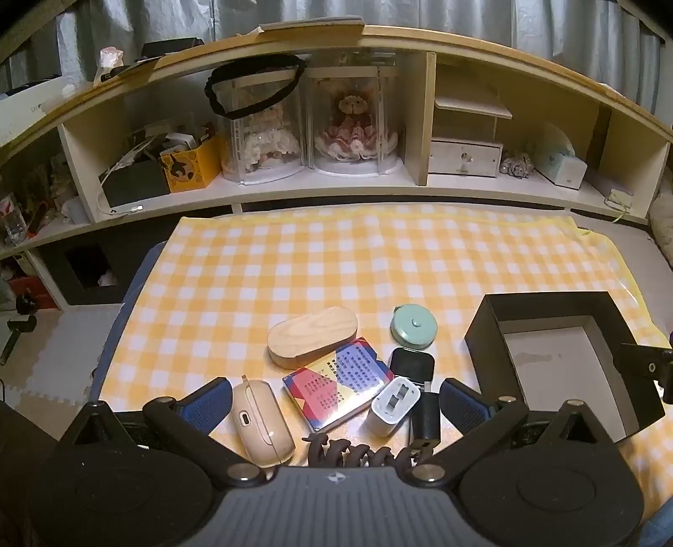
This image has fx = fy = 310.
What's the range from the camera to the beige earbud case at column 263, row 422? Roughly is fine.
I'd say 23 cm.

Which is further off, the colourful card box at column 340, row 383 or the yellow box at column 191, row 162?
The yellow box is the farther one.

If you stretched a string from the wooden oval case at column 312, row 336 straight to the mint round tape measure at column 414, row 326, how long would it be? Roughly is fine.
~11 cm

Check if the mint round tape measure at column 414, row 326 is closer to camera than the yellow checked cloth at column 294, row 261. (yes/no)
yes

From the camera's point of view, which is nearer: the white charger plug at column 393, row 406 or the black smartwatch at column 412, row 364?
The white charger plug sits closer.

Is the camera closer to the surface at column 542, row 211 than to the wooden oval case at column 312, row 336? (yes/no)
no

